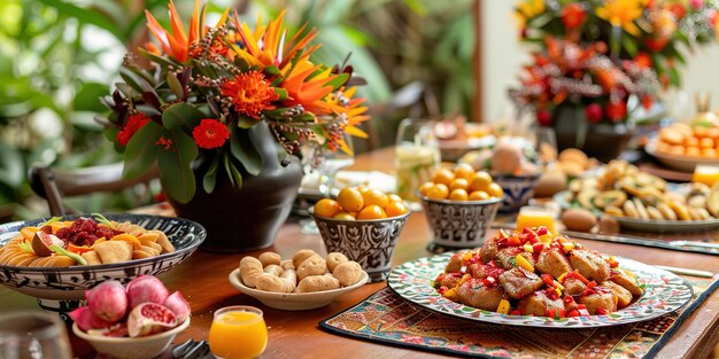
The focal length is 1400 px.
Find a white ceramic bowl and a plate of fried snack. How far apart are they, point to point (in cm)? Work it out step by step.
White ceramic bowl: at (294, 296), depth: about 169.6 cm
Plate of fried snack: at (540, 285), depth: about 168.2 cm
Gap in the image plane: about 29.6 cm
Depth gap = 169.6 - 168.2 = 1.4 cm
Distance = sqrt(gap in the image plane^2 + depth gap^2) = sqrt(29.6^2 + 1.4^2) = 29.6 cm
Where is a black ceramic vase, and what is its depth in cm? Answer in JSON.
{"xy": [246, 202], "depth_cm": 200.5}
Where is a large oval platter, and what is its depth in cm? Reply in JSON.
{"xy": [642, 310], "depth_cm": 166.7}
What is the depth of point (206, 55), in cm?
195.3
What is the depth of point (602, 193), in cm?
232.0
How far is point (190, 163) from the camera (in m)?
1.92
